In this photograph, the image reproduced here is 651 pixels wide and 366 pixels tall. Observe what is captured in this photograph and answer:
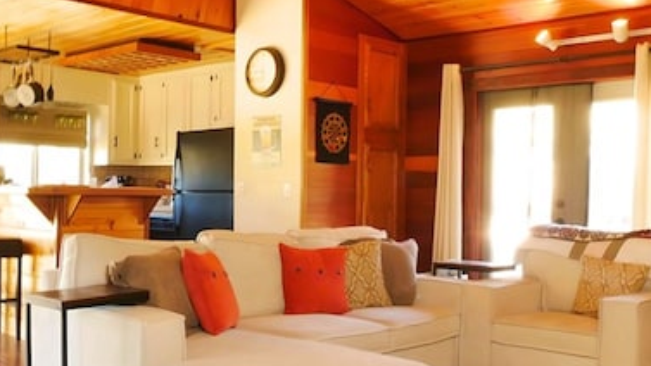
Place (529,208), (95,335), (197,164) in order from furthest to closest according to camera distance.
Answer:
(197,164) → (529,208) → (95,335)

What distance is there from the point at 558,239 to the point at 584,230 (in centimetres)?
16

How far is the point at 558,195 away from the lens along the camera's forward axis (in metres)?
5.94

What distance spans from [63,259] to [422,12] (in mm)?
3682

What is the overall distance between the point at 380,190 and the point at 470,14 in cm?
155

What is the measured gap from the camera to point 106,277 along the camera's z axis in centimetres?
326

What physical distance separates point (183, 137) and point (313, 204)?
2356 mm

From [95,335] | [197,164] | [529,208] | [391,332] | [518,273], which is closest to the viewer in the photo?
[95,335]

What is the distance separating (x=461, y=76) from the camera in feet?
20.7

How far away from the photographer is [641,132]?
17.4 ft

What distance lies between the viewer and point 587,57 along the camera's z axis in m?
5.69

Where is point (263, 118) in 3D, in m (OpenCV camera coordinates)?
(-0.48, -0.50, 5.74)

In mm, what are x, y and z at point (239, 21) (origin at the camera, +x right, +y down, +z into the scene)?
(-684, -1273, 5876)

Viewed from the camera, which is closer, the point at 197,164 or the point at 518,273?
the point at 518,273

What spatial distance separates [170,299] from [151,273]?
141 millimetres

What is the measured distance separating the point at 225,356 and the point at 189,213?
4.33 metres

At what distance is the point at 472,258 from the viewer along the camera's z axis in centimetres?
630

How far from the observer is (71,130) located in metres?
8.07

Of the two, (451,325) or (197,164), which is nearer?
(451,325)

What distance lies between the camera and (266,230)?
570 centimetres

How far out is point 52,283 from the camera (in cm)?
344

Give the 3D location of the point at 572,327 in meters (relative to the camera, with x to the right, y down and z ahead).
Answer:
(1.29, 0.76, 4.05)
